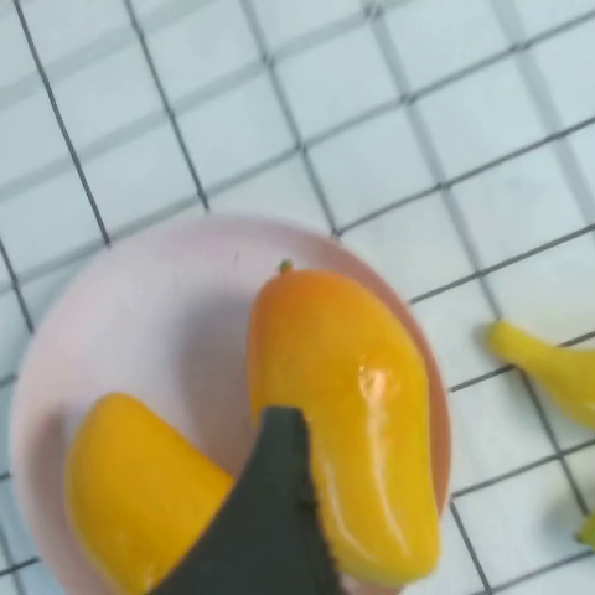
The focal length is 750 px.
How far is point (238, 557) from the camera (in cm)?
7.3
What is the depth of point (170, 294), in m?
0.330
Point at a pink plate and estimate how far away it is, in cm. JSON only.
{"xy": [149, 325], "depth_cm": 33.2}
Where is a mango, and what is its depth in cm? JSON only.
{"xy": [143, 495], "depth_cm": 27.5}
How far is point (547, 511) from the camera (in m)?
0.296
